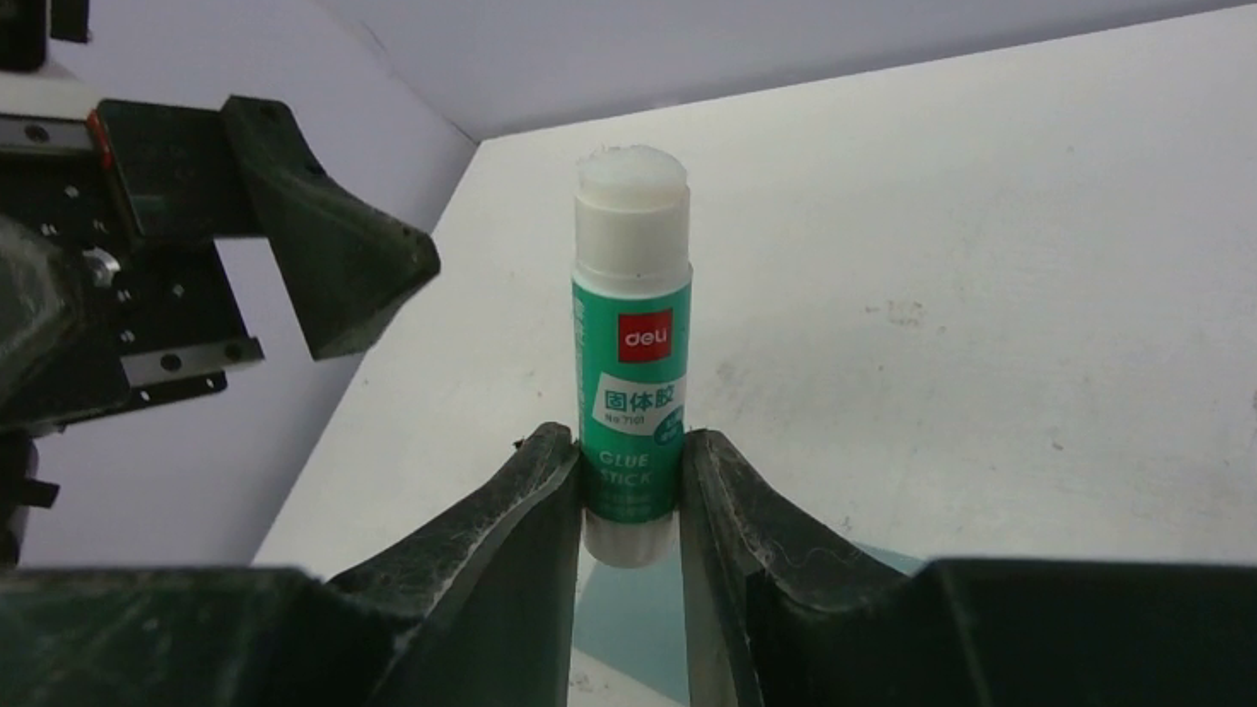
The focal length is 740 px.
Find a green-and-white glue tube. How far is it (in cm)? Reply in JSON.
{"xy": [632, 200], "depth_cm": 10.6}
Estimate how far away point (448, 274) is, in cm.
79.8
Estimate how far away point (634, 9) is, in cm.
61.3
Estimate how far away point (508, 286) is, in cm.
71.4
